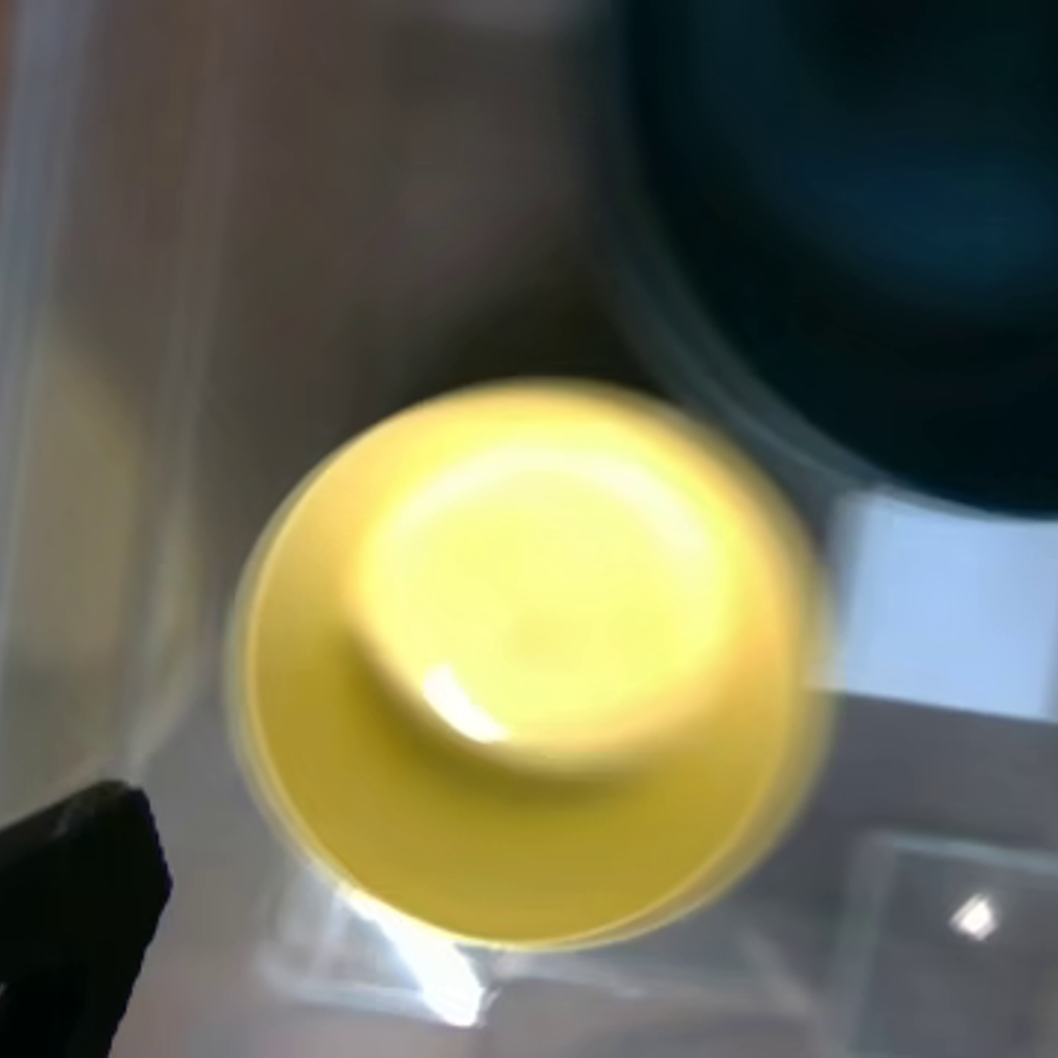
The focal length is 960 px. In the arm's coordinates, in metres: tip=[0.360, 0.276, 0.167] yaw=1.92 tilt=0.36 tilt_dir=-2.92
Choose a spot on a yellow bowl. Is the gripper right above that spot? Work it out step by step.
Yellow bowl: at (524, 650)
Spot straight below the gripper: (577, 622)
Error right in the picture ≈ -0.014 m
Error up in the picture ≈ -0.007 m
Picture right, in the arm's axes = (cos(yaw), sin(yaw)) = (cos(1.92), sin(1.92)) = (-0.342, 0.940)
Picture up, in the arm's axes = (-sin(yaw), cos(yaw)) = (-0.940, -0.342)
Move = error right * picture right + error up * picture up = -0.014 * (-0.342, 0.940) + (-0.007) * (-0.940, -0.342) = (0.011, -0.011) m
Target = tip + move = (0.360, 0.276) + (0.011, -0.011) = (0.371, 0.265) m
Distance to move = sqrt(0.011^2 + (-0.011)^2) = 0.016 m
Lined up (within 0.02 m)? 0.016 < 0.02, so yes
